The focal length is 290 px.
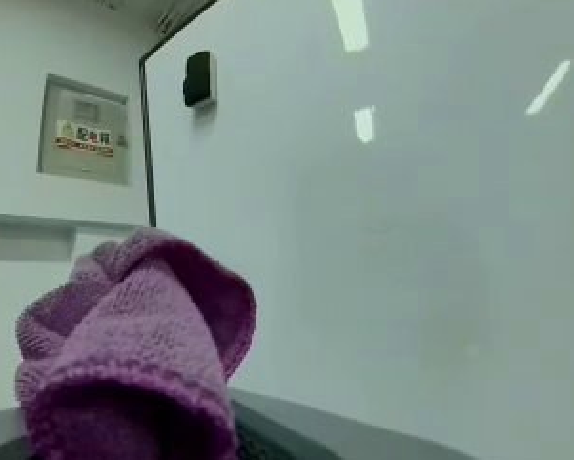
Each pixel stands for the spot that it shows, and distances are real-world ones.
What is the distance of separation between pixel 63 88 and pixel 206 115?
117.0cm

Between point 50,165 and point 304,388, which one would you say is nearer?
point 304,388

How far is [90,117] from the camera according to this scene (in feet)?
3.795

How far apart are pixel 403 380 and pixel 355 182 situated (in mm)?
246

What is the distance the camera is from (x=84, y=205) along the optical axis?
3.282ft

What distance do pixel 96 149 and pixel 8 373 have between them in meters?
1.098

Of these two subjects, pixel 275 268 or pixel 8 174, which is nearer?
pixel 275 268

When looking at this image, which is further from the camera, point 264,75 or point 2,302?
point 2,302

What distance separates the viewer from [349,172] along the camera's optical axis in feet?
1.303

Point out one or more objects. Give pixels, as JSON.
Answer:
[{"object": "cloth", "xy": [136, 382]}]

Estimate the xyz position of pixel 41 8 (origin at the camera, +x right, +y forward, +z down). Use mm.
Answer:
(-1198, 981, -1310)

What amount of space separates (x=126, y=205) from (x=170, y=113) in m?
0.820

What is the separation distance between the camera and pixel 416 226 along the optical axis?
35.8 cm

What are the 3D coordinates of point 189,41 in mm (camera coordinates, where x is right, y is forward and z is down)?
(-180, 553, -421)

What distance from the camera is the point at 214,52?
52.0 cm

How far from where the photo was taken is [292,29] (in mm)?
454

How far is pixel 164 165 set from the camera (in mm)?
535

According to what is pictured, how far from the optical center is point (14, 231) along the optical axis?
0.816m
